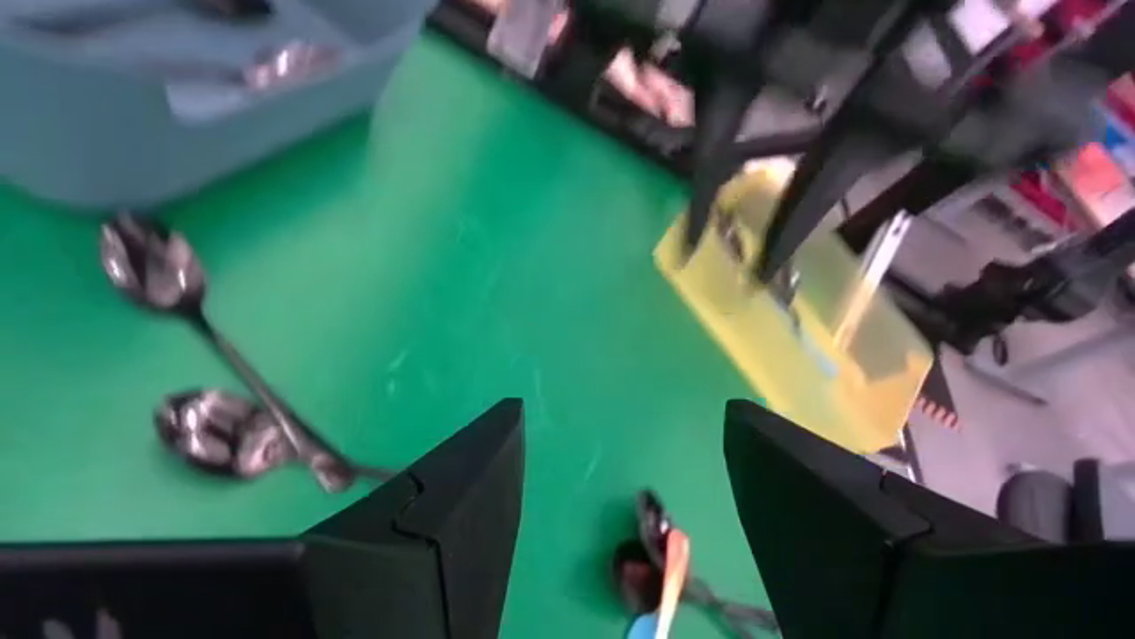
**Question:** Give your best guess for how wide the spoon at column 219, row 432 is.
**Answer:** 3.6 cm

